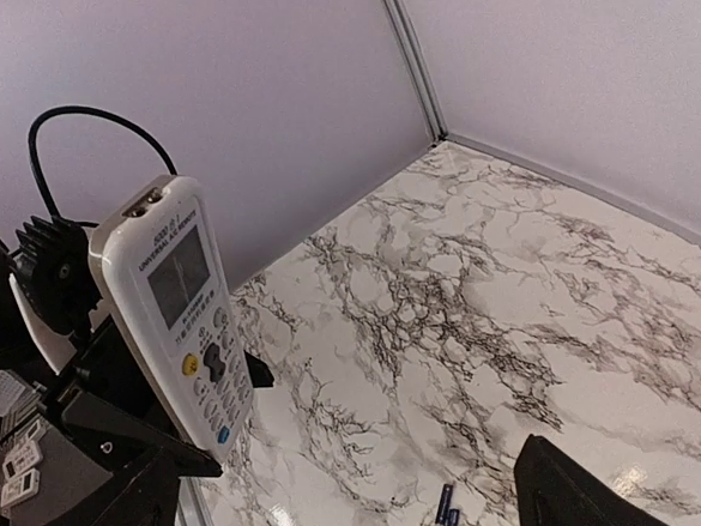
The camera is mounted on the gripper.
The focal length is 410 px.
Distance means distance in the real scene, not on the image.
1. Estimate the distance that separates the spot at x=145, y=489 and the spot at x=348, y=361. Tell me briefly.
Around 46.9 cm.
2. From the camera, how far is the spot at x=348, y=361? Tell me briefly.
About 53.5 cm.
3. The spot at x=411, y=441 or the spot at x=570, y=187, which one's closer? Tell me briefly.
Closer: the spot at x=411, y=441
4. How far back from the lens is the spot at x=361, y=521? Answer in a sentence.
I'd say 37.4 cm.
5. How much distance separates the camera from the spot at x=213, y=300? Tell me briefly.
14.8 cm from the camera.
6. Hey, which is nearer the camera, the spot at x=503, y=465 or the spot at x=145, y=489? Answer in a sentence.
It looks like the spot at x=145, y=489 is nearer.
